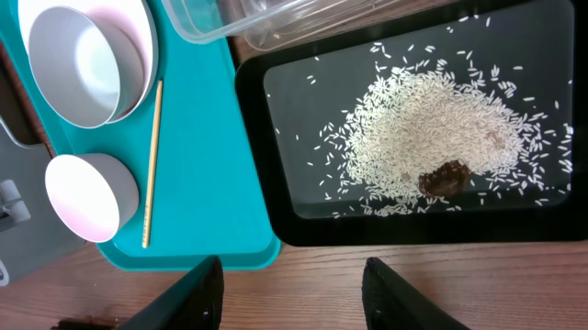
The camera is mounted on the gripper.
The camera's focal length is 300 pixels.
Input: In the wrist camera's image, what's the vertical gap between the smooth white plate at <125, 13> and the gripper's pointing direction (cm)? Return JSON. Use signs: + is up.
Output: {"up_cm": 8.7}
Input: Can you tell me how I should move the hand, sideways, vertically and forward or back, to get to the wooden chopstick (cm)? Return JSON. Use signs: + is right and up and forward.
Output: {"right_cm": -14.8, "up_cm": 1.3, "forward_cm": 26.4}
Input: gap between jaw tips and the teal tray at <211, 221> (cm)? Return JSON.
Output: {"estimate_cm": 29.9}
Input: how far is the black tray at <513, 223> in front of gripper along the direction its pointing
(in cm) Return JSON.
Output: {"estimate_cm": 14.2}
